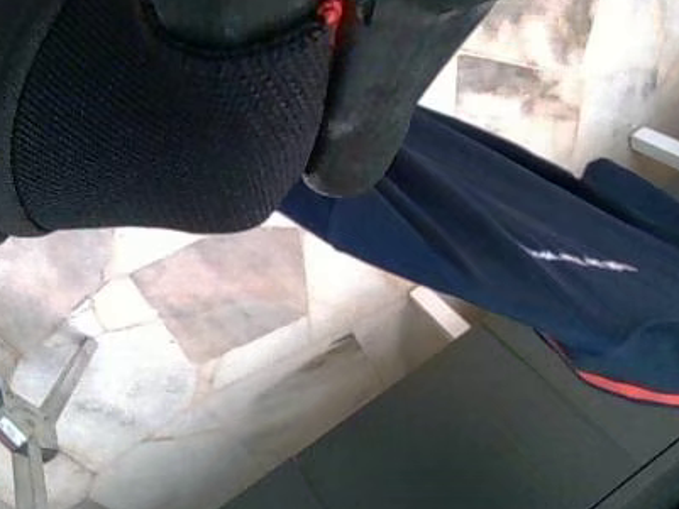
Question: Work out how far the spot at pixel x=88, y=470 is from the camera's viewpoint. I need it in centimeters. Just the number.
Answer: 118.3

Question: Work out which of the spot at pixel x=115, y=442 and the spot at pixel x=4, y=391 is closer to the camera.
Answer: spot at pixel x=4, y=391

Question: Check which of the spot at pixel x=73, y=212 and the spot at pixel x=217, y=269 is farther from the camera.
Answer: spot at pixel x=217, y=269

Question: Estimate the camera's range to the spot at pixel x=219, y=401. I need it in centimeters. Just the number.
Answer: 125.4

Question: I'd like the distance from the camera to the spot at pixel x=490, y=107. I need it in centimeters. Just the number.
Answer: 125.0

